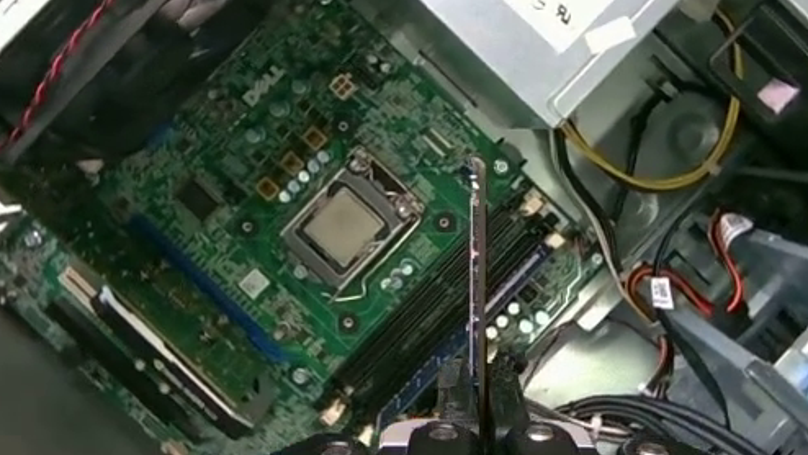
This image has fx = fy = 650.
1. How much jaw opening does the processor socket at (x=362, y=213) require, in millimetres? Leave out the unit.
66
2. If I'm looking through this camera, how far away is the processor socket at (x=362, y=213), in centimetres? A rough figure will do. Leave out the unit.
34
